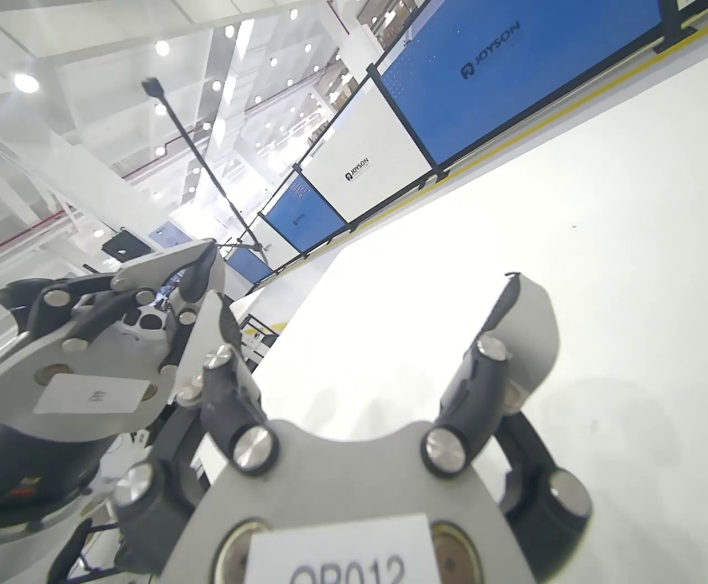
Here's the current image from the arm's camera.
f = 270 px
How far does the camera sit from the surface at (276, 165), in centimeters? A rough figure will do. From the lens, the surface at (276, 165) is about 723 cm away.
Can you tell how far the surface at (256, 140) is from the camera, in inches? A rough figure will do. Along the camera's viewing axis, the surface at (256, 140) is 272 in out.
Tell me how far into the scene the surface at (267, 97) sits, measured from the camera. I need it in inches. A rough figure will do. Relative to the camera, the surface at (267, 97) sits at a depth of 266 in.
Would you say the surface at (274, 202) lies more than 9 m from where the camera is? no
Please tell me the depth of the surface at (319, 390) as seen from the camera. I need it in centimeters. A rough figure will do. The camera is separated from the surface at (319, 390) by 34 cm.
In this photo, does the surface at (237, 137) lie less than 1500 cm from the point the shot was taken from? yes
